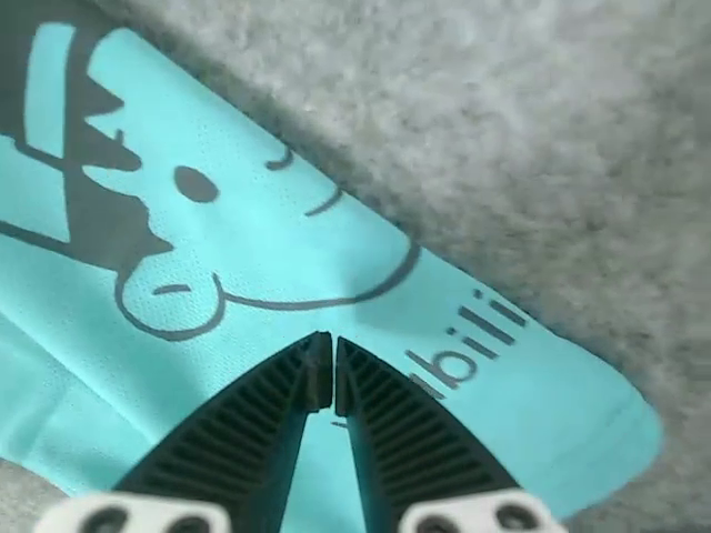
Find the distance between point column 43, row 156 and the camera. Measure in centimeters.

Approximately 12.2 centimeters.

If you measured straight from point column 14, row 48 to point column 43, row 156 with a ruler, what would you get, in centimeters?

I get 2.5 centimeters.

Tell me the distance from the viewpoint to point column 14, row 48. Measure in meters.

Roughly 0.113 meters.

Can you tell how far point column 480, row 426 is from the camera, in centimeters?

It's about 15.3 centimeters away.

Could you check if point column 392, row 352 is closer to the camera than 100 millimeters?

No.

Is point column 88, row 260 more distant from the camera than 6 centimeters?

Yes.

